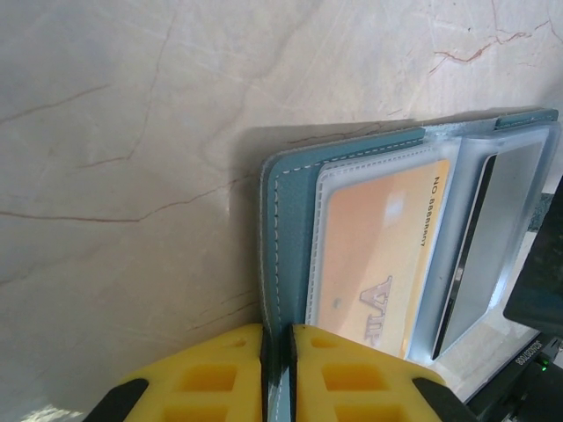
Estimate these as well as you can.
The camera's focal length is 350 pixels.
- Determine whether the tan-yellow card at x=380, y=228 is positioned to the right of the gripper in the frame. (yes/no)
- Yes
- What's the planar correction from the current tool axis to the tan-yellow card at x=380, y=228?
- Move 2.8 centimeters to the right and 2.6 centimeters up.
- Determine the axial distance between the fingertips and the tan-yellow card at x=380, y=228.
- The tan-yellow card at x=380, y=228: 1.6 centimeters.
